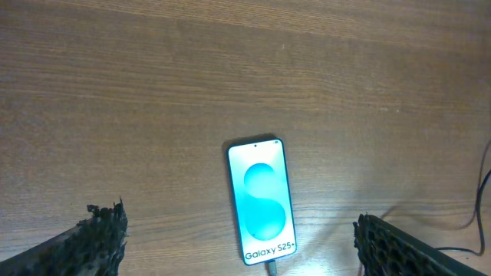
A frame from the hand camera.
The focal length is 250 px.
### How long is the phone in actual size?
~157 millimetres

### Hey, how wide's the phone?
~74 millimetres

